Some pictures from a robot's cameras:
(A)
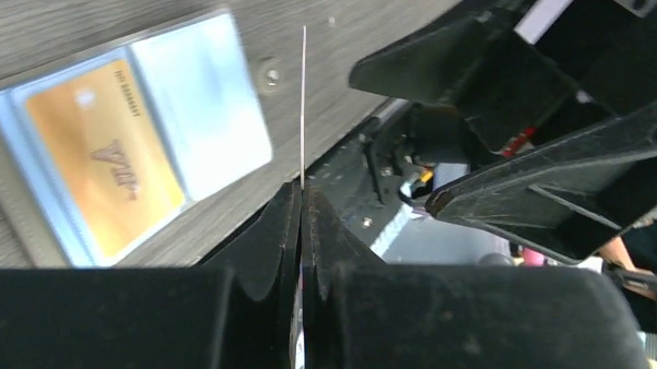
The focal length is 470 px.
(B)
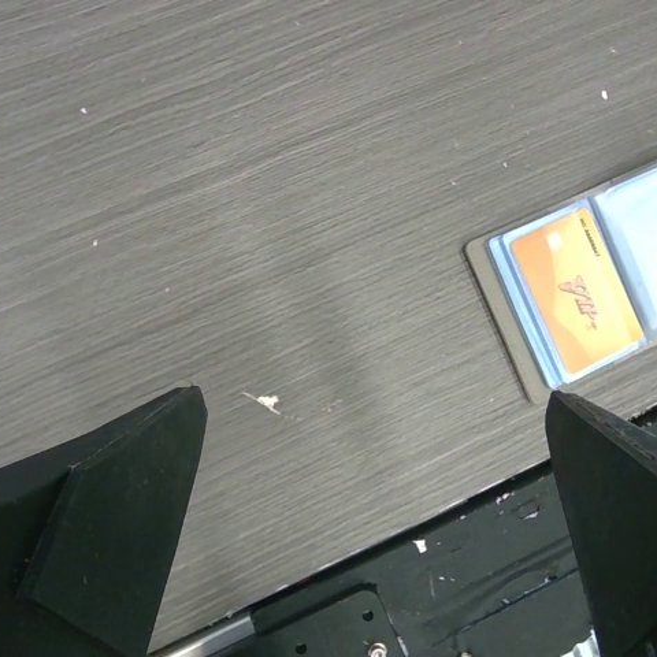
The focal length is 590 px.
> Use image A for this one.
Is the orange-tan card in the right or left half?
left
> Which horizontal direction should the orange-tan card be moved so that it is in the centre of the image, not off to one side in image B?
left
